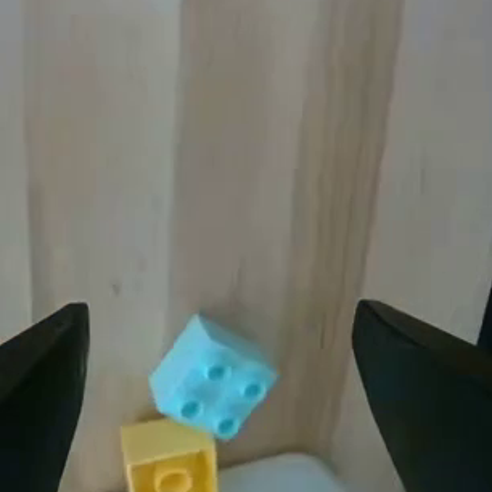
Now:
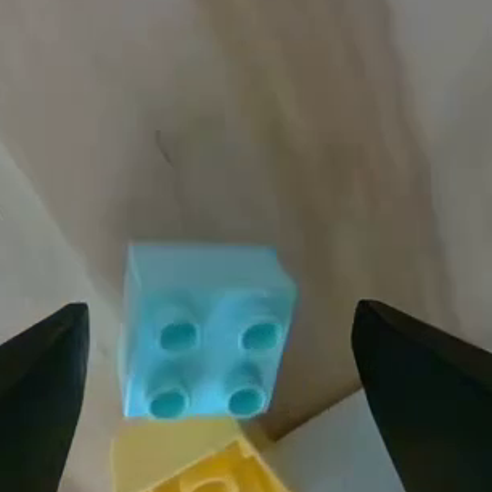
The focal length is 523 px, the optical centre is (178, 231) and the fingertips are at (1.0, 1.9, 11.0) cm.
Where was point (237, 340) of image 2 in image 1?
[241, 388]
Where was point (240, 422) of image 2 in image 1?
[215, 439]
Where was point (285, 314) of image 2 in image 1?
[275, 382]
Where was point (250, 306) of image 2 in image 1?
[260, 370]
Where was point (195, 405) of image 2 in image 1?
[203, 416]
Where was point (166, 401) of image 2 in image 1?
[191, 407]
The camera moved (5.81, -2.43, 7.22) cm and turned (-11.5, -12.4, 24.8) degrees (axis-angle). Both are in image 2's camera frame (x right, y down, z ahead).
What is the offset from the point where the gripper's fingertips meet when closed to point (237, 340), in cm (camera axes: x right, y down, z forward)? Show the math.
In image 1: (241, 388)
Lens distortion: small
Without the rotation = (241, 388) rotated by (11.5, 12.4, -24.8) degrees = (394, 221)
Shift in x = 394 - 237 = 157 px
Pixels from centre = 394 - 178 = 216 px
Depth = (focal length * move right - pixels from centre * move ahead) / shift = (523 * 5.81 - 216 * 7.22) / 157 = (3038.63 - 1559.52) / 157 = 1479.11 / 157 = 9.4 cm
Right of the camera = (x - centre x) * depth / focal length = (237 - 178) * 9.4 / 523 = 1.1 cm
Down from the camera = (y - centre y) * depth / focal length = (340 - 231) * 9.4 / 523 = 2.0 cm
From the fingertips = (right, down, depth) - fingertips = (1.1, 2.0, 9.4) - (1.0, 1.9, 11.0) = (0.1, 0.1, -1.6) cm
If I closed now, would that point be between the fingertips? yes
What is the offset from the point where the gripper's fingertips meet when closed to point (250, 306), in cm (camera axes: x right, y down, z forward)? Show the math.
In image 1: (260, 370)
Lens distortion: small
Without the rotation = (260, 370) rotated by (11.5, 12.4, -24.8) degrees = (407, 197)
Shift in x = 407 - 250 = 157 px
Pixels from centre = 407 - 178 = 229 px
Depth = (focal length * move right - pixels from centre * move ahead) / shift = (523 * 5.81 - 229 * 7.22) / 157 = (3038.63 - 1653.38) / 157 = 1385.25 / 157 = 8.8 cm
Right of the camera = (x - centre x) * depth / focal length = (250 - 178) * 8.8 / 523 = 1.2 cm
Down from the camera = (y - centre y) * depth / focal length = (306 - 231) * 8.8 / 523 = 1.3 cm
From the fingertips = (right, down, depth) - fingertips = (1.2, 1.3, 8.8) - (1.0, 1.9, 11.0) = (0.2, -0.6, -2.2) cm
If I closed now, would that point be between the fingertips? maybe
